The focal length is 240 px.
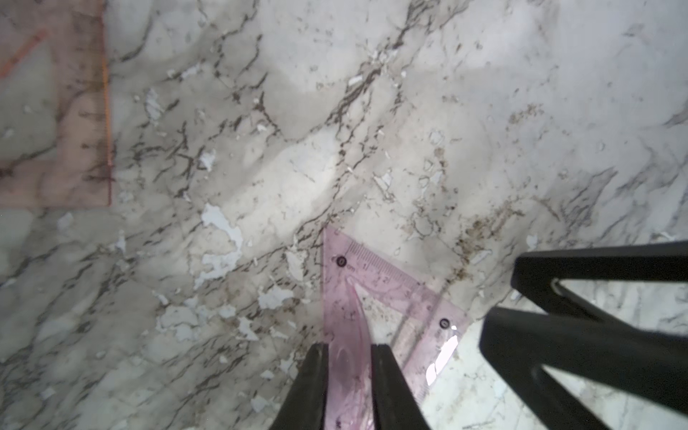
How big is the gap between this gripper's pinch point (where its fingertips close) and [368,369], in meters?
0.015

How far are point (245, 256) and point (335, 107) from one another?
6.6 centimetres

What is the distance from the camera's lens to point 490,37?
108 millimetres

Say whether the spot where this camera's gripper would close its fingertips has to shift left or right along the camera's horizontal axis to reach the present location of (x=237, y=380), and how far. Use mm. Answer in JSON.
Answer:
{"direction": "left", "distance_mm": 43}

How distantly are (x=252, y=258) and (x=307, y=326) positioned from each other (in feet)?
0.112

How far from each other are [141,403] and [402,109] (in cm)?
14.8

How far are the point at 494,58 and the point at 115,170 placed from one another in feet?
0.522

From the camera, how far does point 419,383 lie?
108 mm

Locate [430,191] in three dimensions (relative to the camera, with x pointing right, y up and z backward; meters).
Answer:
(0.037, 0.012, -0.106)

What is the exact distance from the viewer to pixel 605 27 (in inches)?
4.66

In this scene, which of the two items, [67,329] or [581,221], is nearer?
[67,329]

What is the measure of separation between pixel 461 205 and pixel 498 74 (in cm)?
5.9

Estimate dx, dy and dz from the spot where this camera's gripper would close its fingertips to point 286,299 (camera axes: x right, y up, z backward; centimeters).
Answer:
(-2.5, 2.0, -0.2)

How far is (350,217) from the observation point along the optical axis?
0.329ft

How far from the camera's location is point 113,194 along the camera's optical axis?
8.5 centimetres

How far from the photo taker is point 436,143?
106 mm

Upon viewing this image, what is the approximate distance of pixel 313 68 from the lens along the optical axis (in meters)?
0.095

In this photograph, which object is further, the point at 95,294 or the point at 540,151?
the point at 540,151

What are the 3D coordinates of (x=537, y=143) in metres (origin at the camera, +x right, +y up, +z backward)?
(0.090, 0.034, -0.114)

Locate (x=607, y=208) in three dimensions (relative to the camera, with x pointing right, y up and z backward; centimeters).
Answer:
(13.4, 0.6, -12.3)

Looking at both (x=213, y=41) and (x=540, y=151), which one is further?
(x=540, y=151)

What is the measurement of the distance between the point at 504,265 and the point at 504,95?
74 mm

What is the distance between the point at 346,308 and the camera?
0.329 ft

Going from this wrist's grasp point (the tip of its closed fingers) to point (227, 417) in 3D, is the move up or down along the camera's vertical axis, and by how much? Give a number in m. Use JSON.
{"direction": "down", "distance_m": 0.023}

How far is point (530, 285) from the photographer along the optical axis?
0.103 m
